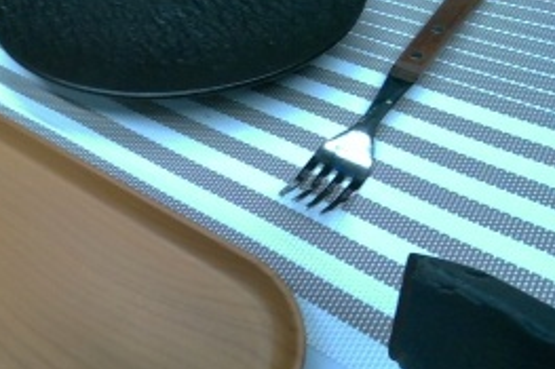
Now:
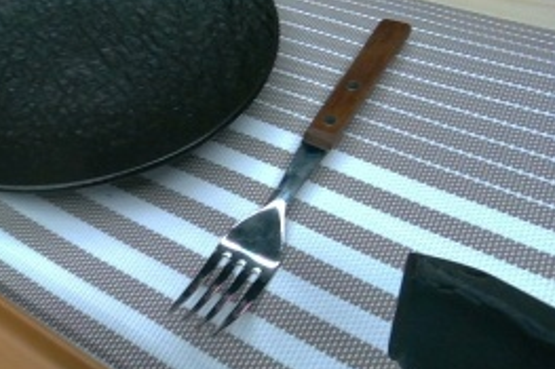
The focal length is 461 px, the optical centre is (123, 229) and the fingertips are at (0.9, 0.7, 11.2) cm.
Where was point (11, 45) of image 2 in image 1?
out of view
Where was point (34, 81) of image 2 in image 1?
[135, 21]
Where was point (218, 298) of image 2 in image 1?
[312, 198]
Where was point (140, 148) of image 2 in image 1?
[241, 71]
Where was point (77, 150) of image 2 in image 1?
[181, 73]
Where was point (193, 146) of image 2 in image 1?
[290, 69]
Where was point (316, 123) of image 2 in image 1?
[404, 58]
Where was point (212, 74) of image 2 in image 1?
[304, 16]
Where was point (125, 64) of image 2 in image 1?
[218, 9]
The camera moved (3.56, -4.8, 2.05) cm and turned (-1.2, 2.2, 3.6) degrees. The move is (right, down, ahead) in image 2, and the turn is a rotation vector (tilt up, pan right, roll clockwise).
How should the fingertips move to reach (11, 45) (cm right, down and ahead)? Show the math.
Match in image 1: out of view, so can't triangulate
Depth: about 26.1 cm
Right of the camera = (x - centre x) * depth / focal length = (11 - 123) * 26.1 / 461 = -6.3 cm
Down from the camera = (y - centre y) * depth / focal length = (45 - 229) * 26.1 / 461 = -10.4 cm
From the fingertips = (right, down, depth) - fingertips = (-6.3, -10.4, 26.1) - (0.9, 0.7, 11.2) = (-7.2, -11.1, 14.9) cm
Would the fingertips close on that exact spot? no
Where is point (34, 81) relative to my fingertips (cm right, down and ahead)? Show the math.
Match in image 1: (135, 21)
Lens distortion: small
Without the rotation = (135, 21) rotated by (1.2, -2.2, -3.6) degrees = (104, 9)
Shift in y = 9 - 81 = -72 px
Pixels from centre = 9 - 229 = -220 px
Depth = (focal length * move down - pixels from centre * move ahead) / shift = (461 * (-4.8) - (-220) * 2.05) / (-72) = (-2212.8 - (-451)) / (-72) = -1761.8 / (-72) = 24.5 cm
Right of the camera = (x - centre x) * depth / focal length = (34 - 123) * 24.5 / 461 = -4.7 cm
Down from the camera = (y - centre y) * depth / focal length = (81 - 229) * 24.5 / 461 = -7.9 cm
From the fingertips = (right, down, depth) - fingertips = (-4.7, -7.9, 24.5) - (0.9, 0.7, 11.2) = (-5.6, -8.6, 13.3) cm
Would the fingertips close on that exact spot? no
